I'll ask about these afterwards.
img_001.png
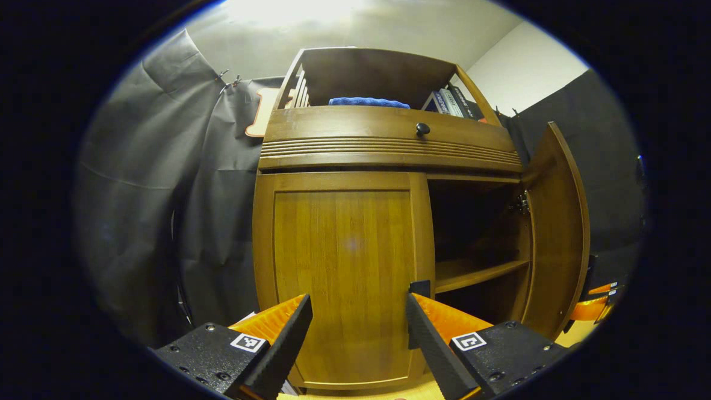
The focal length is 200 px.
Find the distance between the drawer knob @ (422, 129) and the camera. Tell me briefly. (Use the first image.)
29.7cm from the camera.
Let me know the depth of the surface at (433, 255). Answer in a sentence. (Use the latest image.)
It's about 26.5cm away.
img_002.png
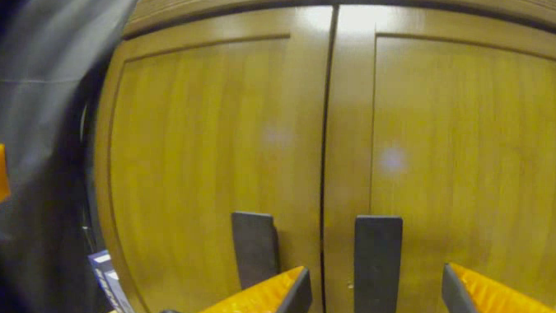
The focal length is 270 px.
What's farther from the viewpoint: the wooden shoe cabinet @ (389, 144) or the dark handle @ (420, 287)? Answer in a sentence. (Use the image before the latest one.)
The wooden shoe cabinet is farther.
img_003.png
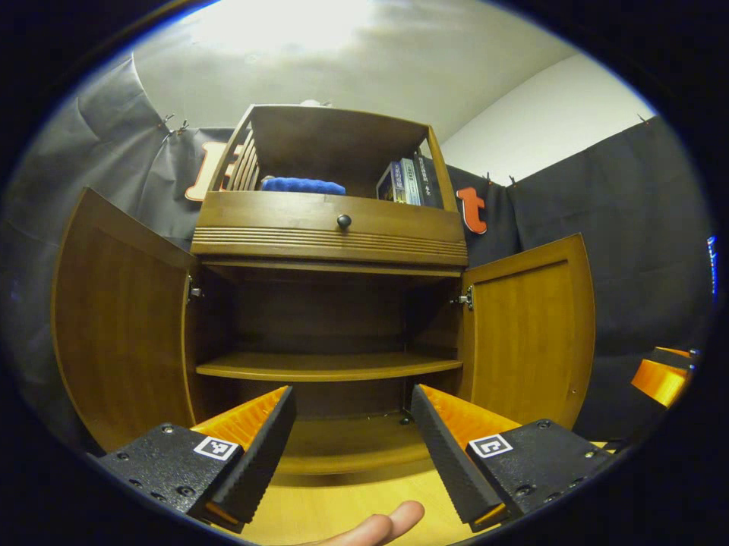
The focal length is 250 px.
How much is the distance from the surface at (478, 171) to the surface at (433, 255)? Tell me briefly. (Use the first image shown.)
Somewhere around 20.2cm.
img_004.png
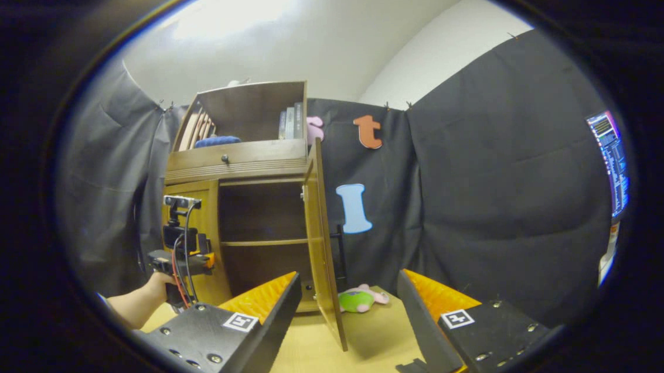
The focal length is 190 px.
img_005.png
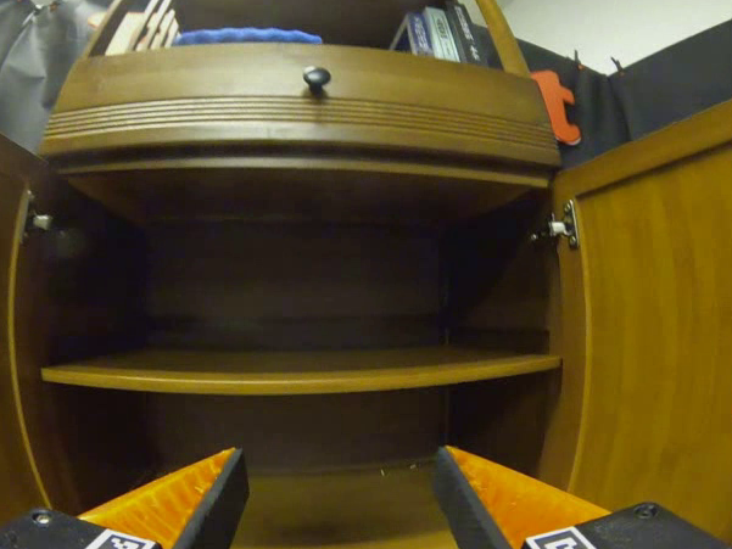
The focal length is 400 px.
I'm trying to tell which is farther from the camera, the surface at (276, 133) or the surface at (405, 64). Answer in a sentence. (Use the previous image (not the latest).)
The surface at (405, 64) is farther.
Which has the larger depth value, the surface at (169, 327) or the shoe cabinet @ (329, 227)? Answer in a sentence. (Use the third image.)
The shoe cabinet @ (329, 227) is further.
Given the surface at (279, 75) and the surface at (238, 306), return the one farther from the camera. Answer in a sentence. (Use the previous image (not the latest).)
My answer is the surface at (279, 75).
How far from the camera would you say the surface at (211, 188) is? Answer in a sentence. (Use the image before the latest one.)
The surface at (211, 188) sits about 51.4cm away.
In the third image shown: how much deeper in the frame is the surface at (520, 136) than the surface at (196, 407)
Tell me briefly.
Looks like 79.4cm.
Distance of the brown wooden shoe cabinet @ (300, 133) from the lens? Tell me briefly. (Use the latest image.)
31.4cm, roughly.
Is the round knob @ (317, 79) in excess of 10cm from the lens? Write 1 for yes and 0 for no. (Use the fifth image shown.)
1
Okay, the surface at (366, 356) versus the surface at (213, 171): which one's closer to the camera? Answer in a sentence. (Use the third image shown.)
The closer one is the surface at (366, 356).
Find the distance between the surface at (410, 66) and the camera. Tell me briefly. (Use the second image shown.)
Maybe 16.7cm.
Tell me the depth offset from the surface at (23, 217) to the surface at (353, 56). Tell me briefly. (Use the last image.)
by 11.2cm
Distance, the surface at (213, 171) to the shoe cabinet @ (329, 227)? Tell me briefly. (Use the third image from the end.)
Straight line: 66.7cm.
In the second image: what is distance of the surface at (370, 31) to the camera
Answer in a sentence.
I'd estimate 17.7cm.
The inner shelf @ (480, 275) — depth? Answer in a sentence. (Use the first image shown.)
It's about 28.2cm away.
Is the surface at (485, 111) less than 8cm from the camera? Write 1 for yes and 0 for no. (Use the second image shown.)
0
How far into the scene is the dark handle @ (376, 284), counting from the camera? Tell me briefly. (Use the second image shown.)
14.2cm, roughly.
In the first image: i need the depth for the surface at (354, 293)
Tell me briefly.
About 24.4cm.
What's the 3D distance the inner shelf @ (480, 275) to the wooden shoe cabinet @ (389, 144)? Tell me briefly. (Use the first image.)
roughly 31.9cm
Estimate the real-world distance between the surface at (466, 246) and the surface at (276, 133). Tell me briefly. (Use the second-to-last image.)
About 128.5cm apart.
